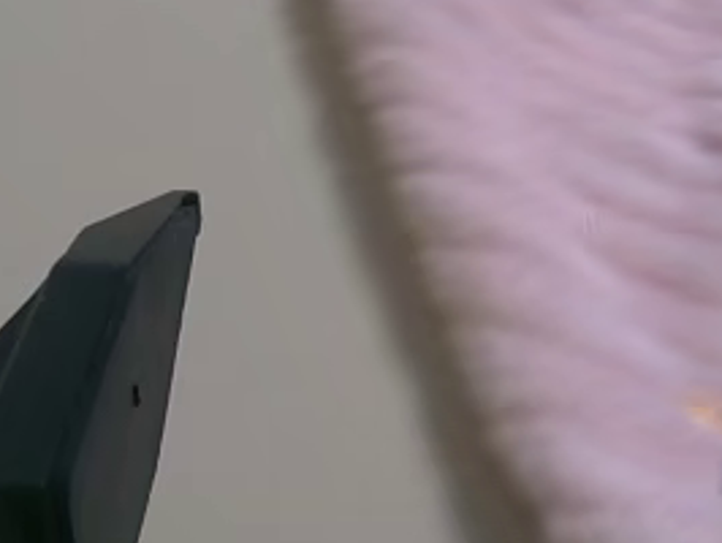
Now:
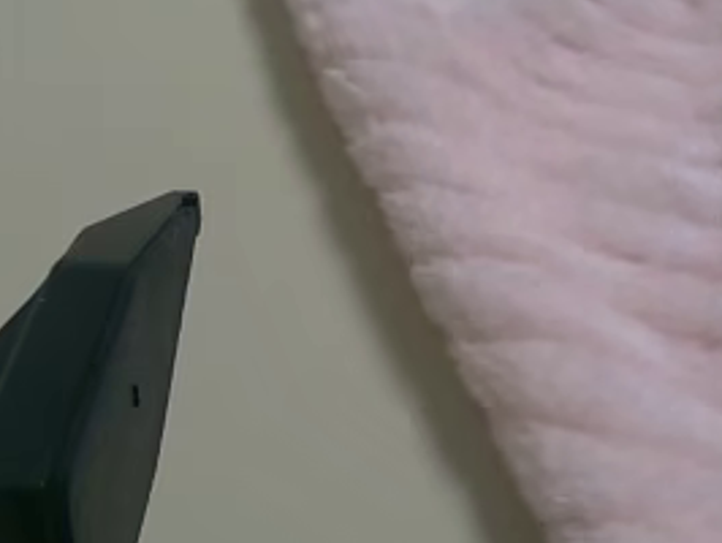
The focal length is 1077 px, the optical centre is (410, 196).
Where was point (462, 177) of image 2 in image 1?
[454, 105]
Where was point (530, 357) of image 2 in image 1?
[496, 266]
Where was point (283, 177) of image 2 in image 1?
[288, 82]
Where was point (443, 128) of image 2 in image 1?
[443, 60]
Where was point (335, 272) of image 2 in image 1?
[325, 171]
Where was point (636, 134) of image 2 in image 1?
[617, 94]
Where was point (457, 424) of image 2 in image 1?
[419, 318]
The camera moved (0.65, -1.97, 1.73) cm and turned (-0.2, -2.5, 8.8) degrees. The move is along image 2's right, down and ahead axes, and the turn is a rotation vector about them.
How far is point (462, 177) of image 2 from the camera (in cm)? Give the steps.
In image 1: (454, 105)
Lens distortion: small
With the camera's turn undone = (454, 105) rotated by (0.2, 2.5, -8.8) degrees = (486, 92)
Parallax in y = 92 - 177 = -85 px
Pixels from centre = 92 - 196 = -104 px
Depth = (focal length * move down - pixels from centre * move ahead) / parallax = (1077 * (-1.97) - (-104) * 1.73) / (-85) = (-2121.69 - (-179.92)) / (-85) = -1941.77 / (-85) = 22.8 cm
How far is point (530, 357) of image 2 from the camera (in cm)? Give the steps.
In image 1: (496, 266)
Lens distortion: small
With the camera's turn undone = (496, 266) rotated by (0.2, 2.5, -8.8) degrees = (553, 245)
Parallax in y = 245 - 357 = -112 px
Pixels from centre = 245 - 196 = 49 px
Depth = (focal length * move down - pixels from centre * move ahead) / parallax = (1077 * (-1.97) - 49 * 1.73) / (-112) = (-2121.69 - 84.77) / (-112) = -2206.46 / (-112) = 19.7 cm
